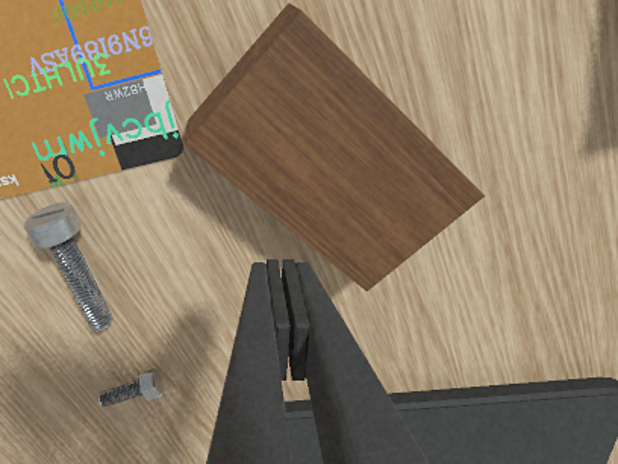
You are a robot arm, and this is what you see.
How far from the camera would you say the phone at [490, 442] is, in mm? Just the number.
213
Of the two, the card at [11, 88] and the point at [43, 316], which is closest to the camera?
card at [11, 88]
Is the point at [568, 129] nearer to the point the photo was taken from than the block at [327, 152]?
no
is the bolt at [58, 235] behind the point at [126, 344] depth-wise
no
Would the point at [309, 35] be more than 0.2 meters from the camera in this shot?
no
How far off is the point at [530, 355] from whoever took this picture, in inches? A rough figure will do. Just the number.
8
